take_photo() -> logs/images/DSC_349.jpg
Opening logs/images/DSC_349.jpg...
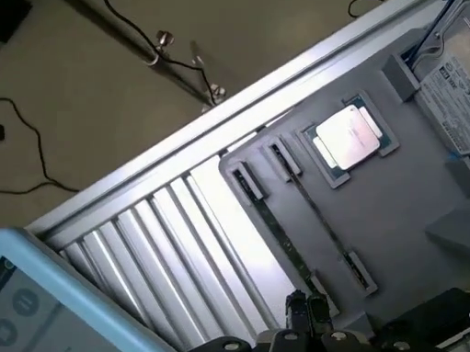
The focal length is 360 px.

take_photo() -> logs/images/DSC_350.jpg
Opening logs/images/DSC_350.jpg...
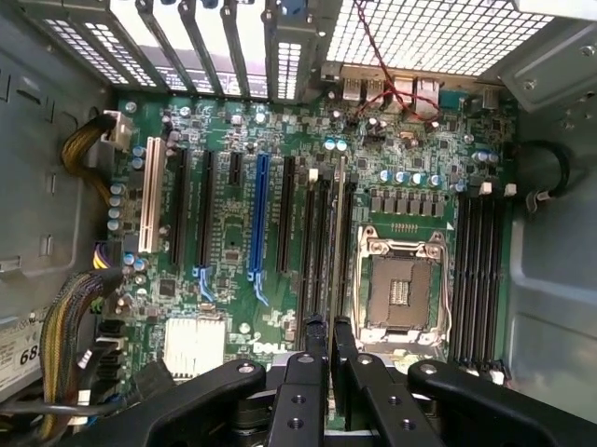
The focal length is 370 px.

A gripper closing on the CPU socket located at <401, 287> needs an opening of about 8 centimetres.
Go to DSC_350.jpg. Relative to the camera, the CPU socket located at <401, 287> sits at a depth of 29 centimetres.
